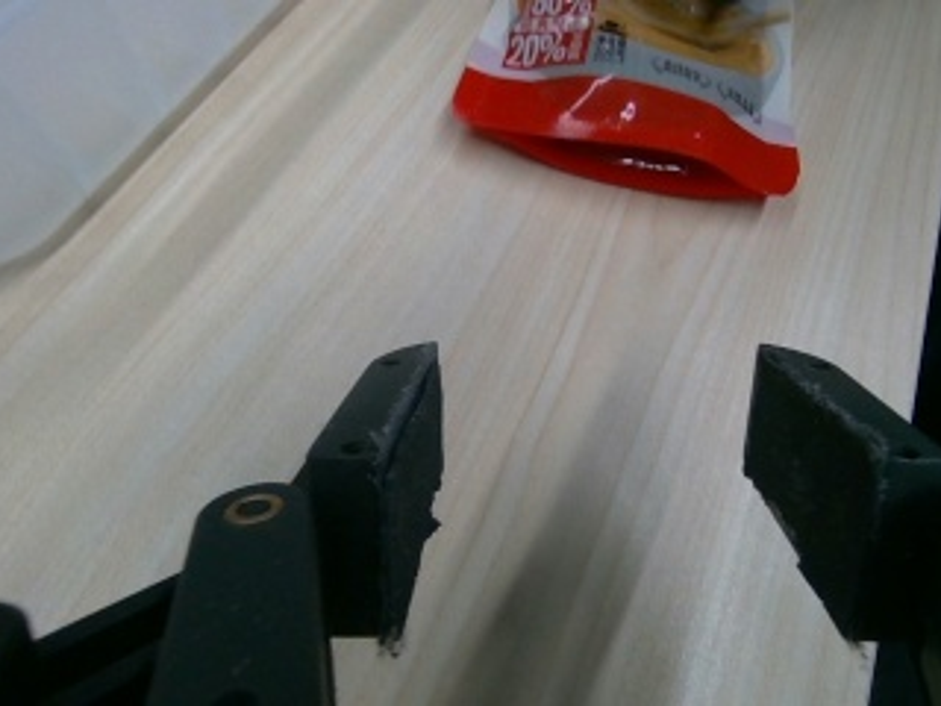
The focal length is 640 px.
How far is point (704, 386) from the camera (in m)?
0.150
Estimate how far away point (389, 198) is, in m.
0.161
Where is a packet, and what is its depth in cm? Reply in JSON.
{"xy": [630, 89], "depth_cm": 16.3}
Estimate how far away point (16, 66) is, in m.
0.110
